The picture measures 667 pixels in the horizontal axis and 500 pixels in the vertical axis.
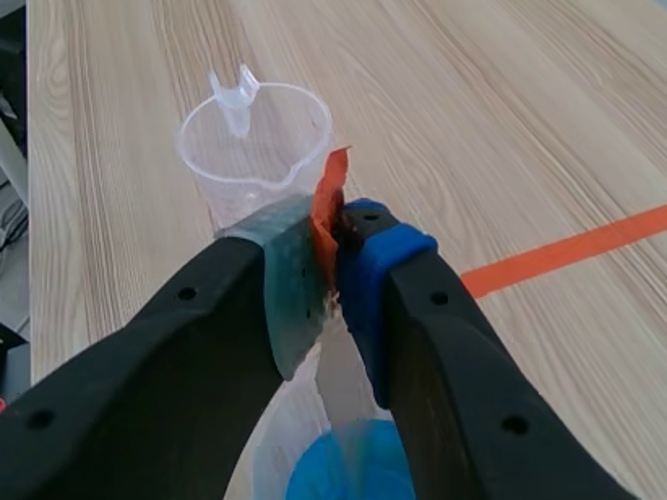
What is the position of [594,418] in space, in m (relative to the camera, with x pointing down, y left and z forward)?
(0.092, -0.143, 0.342)

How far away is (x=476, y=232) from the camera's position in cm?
43.2

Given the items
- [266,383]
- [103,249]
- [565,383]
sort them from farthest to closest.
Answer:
[103,249]
[565,383]
[266,383]

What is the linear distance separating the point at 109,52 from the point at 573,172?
444mm

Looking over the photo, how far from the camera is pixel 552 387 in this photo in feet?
1.171

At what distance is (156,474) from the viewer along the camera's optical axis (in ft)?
0.259

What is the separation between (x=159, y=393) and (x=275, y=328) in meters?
0.034

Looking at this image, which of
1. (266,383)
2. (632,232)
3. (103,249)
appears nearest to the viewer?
(266,383)

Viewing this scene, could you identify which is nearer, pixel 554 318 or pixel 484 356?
pixel 484 356

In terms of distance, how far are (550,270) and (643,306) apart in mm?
60

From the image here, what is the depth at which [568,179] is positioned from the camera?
45.3 cm

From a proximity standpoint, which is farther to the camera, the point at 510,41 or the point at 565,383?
the point at 510,41

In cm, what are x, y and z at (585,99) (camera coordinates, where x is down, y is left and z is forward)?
(-12.5, -21.0, 50.7)

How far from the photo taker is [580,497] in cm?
5.7

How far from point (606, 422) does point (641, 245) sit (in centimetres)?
13.2

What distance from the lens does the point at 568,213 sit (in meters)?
0.433

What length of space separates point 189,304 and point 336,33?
0.556m

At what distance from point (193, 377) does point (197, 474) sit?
14 mm

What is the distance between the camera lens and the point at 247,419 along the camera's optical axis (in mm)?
104

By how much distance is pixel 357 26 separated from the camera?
60.6cm

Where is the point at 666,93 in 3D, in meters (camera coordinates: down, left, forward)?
(-0.131, -0.279, 0.501)

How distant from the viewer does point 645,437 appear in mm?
332

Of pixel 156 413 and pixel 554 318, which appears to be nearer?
pixel 156 413
